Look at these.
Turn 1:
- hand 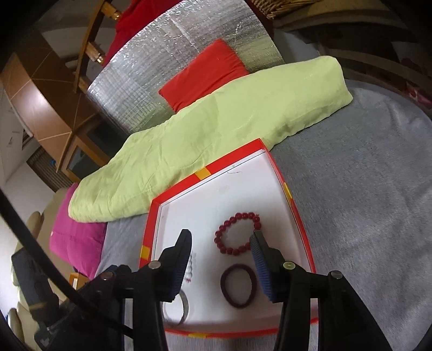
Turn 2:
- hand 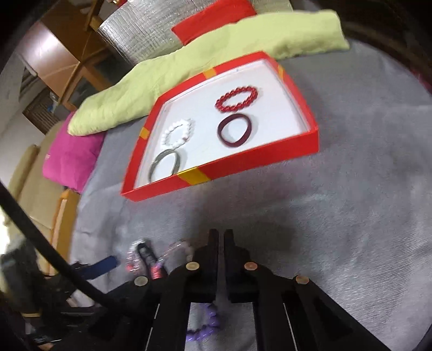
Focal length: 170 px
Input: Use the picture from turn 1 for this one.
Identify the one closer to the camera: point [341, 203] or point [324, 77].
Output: point [341, 203]
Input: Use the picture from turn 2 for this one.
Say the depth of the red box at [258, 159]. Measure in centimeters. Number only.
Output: 14.8
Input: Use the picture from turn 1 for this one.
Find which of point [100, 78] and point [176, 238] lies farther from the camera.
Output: point [100, 78]
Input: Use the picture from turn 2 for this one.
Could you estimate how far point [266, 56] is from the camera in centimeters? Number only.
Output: 22.7
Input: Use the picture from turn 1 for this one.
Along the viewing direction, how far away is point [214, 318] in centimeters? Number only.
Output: 15.4
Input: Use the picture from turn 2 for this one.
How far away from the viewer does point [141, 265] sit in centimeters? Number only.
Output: 17.4
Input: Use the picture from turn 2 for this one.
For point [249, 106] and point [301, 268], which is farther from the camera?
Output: point [249, 106]
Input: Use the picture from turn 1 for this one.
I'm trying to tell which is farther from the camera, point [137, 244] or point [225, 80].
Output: point [225, 80]
